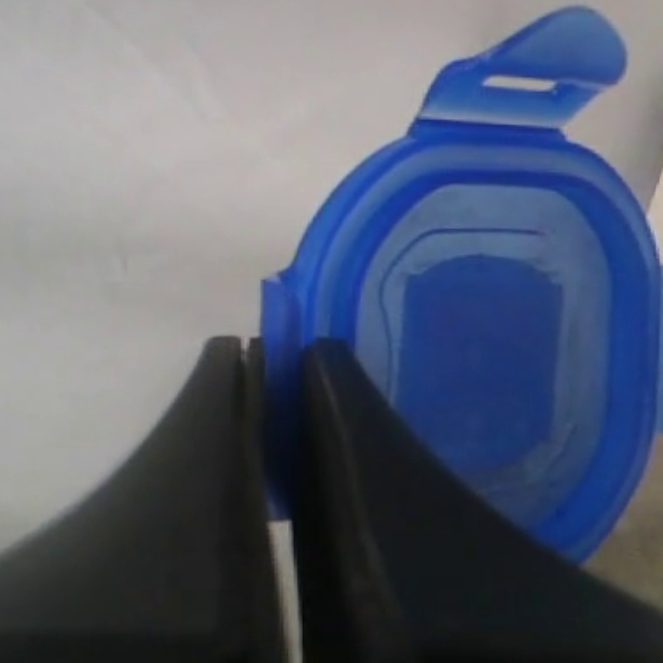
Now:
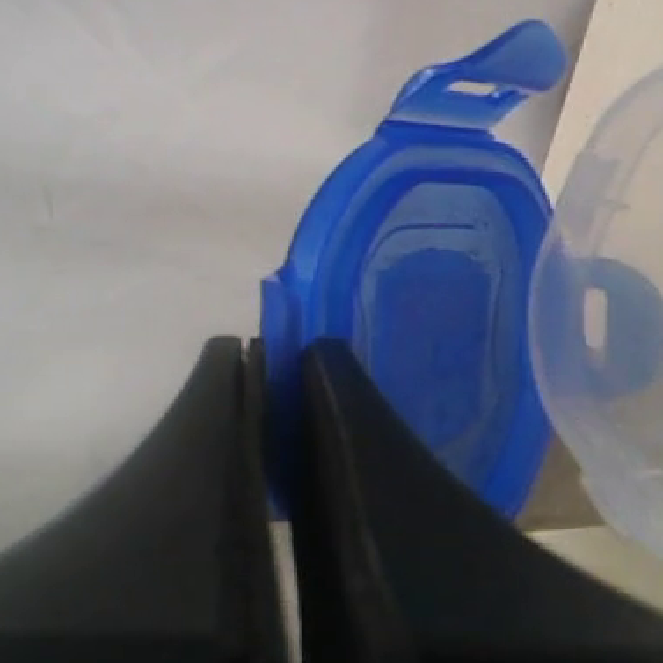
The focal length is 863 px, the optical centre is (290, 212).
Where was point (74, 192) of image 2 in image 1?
[148, 250]
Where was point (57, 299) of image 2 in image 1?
[124, 361]
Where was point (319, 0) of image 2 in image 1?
[410, 58]
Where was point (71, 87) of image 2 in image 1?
[150, 141]
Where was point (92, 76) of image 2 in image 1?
[173, 131]
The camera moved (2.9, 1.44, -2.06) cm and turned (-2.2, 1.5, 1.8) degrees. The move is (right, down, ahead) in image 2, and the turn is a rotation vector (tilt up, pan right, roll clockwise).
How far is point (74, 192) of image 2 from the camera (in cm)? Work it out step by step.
Match in image 1: (148, 250)
Lens distortion: small
Without the rotation = (148, 250) rotated by (2.2, -1.5, -1.8) degrees = (126, 222)
Disparity in x = 126 - 74 = 52 px
Pixels from centre = 126 - 290 = -164 px
Depth = (focal length * move right - pixels from centre * move ahead) / disparity = (863 * 2.9 - (-164) * (-2.06)) / 52 = (2502.7 - 337.84) / 52 = 2164.86 / 52 = 41.6 cm
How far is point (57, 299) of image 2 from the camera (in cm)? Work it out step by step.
Match in image 1: (124, 361)
Lens distortion: small
Without the rotation = (124, 361) rotated by (2.2, -1.5, -1.8) degrees = (106, 333)
Disparity in x = 106 - 57 = 49 px
Pixels from centre = 106 - 290 = -184 px
Depth = (focal length * move right - pixels from centre * move ahead) / disparity = (863 * 2.9 - (-184) * (-2.06)) / 49 = (2502.7 - 379.04) / 49 = 2123.66 / 49 = 43.3 cm
